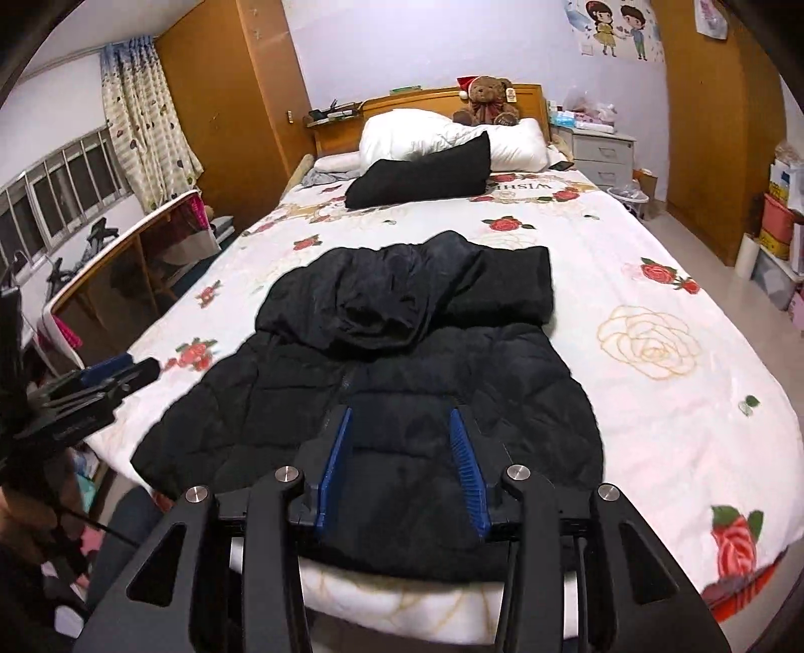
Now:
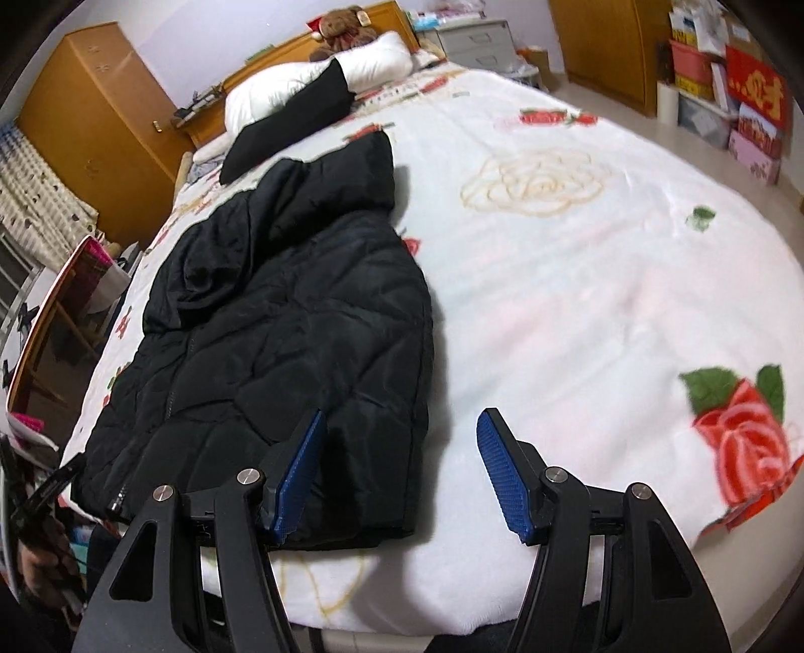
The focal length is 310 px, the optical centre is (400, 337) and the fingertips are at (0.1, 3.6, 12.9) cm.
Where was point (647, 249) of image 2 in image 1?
[713, 425]
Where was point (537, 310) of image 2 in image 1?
[650, 455]
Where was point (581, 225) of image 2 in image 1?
[678, 395]
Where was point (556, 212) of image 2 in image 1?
[663, 379]
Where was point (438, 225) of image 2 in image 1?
[584, 361]
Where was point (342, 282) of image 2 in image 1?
[538, 397]
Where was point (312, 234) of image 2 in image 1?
[481, 326]
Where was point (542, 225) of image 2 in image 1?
[654, 387]
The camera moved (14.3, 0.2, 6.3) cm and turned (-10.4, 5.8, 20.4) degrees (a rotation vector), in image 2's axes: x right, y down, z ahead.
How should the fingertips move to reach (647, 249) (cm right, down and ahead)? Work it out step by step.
Same point in image 1: (713, 425)
Lens distortion: too large to triangulate
Depth ~ 16.0 cm
Right of the camera ~ 17.5 cm
Down from the camera ~ -6.2 cm
Offset = (right, down, depth) - fingertips = (17.5, -6.2, 16.0) - (0.1, 3.6, 12.9) = (17.4, -9.8, 3.1) cm
Is that point where the fingertips would close? no
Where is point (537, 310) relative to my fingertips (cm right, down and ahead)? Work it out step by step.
Same point in image 1: (650, 455)
Lens distortion: too large to triangulate
Depth ~ 16.2 cm
Right of the camera ~ 7.8 cm
Down from the camera ~ -1.5 cm
Offset = (right, down, depth) - fingertips = (7.8, -1.5, 16.2) - (0.1, 3.6, 12.9) = (7.7, -5.1, 3.3) cm
Is that point where the fingertips would close? no
